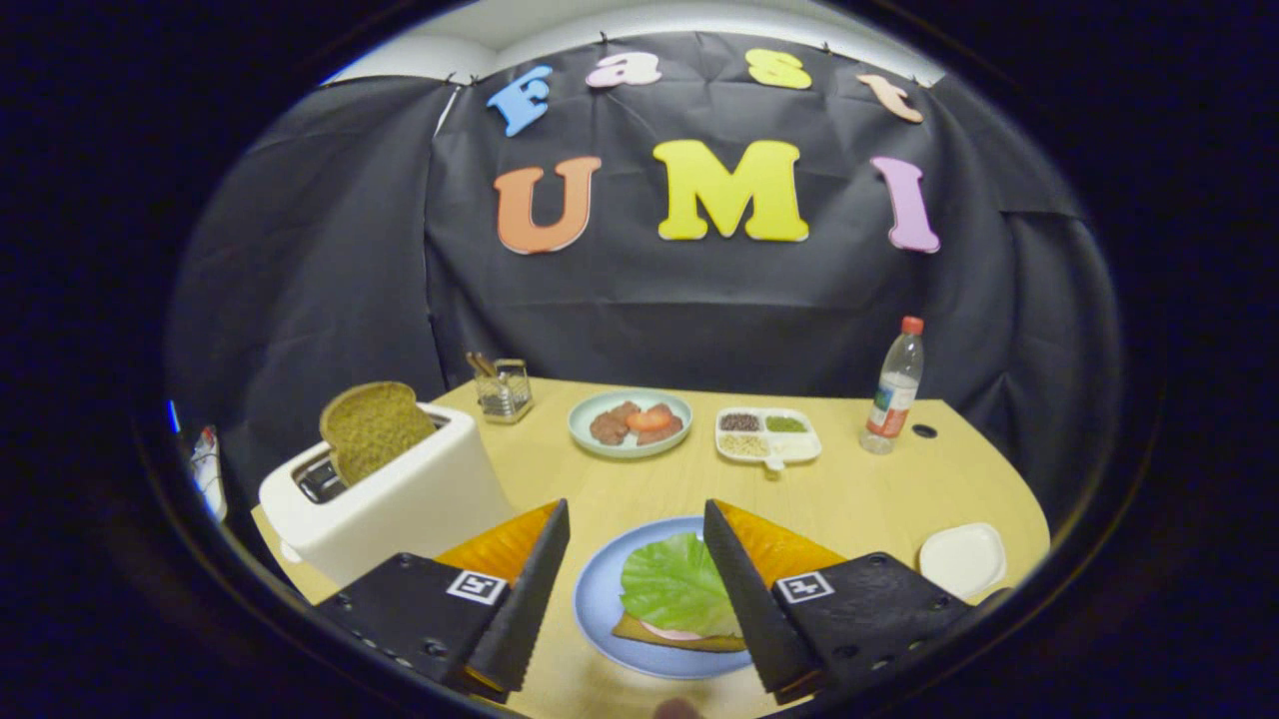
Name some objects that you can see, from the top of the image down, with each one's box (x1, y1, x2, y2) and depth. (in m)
- yellow letter: [653, 140, 808, 241]; 0.602 m
- orange letter: [494, 156, 602, 255]; 0.763 m
- plastic bottle: [860, 317, 923, 454]; 0.342 m
- metal utensil holder: [475, 359, 533, 424]; 0.524 m
- small white dish: [569, 388, 692, 458]; 0.544 m
- cooked meat piece: [590, 401, 640, 445]; 0.506 m
- white divided tray: [714, 407, 821, 471]; 0.413 m
- green lettuce leaf: [621, 532, 741, 636]; 0.204 m

